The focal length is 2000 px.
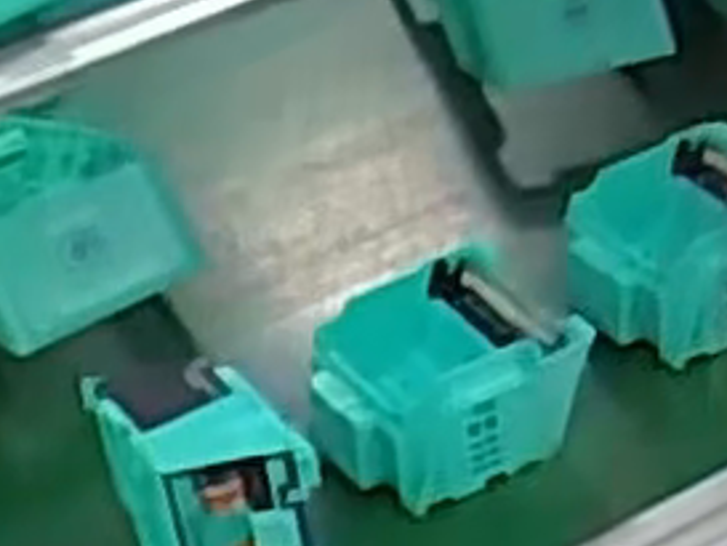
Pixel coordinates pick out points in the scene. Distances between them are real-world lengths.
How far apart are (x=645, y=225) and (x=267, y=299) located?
0.466 feet

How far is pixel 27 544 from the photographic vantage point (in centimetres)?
65.5

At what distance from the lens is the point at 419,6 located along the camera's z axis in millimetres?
914

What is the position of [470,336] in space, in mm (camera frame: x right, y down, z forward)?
(36, 21, 668)

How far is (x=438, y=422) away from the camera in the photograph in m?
0.621

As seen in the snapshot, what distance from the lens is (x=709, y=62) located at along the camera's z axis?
0.797 metres

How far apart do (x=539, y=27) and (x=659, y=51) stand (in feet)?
0.171

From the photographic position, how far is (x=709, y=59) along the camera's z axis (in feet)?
2.615

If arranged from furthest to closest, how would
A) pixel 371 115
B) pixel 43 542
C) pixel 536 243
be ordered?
pixel 371 115, pixel 536 243, pixel 43 542

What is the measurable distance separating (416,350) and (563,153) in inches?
6.10

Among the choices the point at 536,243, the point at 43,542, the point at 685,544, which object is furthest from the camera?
the point at 536,243

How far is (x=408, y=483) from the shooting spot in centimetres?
62.6

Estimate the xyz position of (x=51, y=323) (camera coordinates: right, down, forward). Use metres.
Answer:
(-0.108, 0.018, 0.698)

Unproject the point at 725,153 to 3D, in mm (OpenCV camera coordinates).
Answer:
(128, -42, 705)

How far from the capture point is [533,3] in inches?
31.03

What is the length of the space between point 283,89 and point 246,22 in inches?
2.85

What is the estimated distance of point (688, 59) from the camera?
2.626 feet

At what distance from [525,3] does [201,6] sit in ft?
0.672

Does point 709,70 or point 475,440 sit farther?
point 709,70

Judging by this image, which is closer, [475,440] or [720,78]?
[475,440]

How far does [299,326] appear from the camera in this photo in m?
0.728

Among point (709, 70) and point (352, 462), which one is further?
point (709, 70)
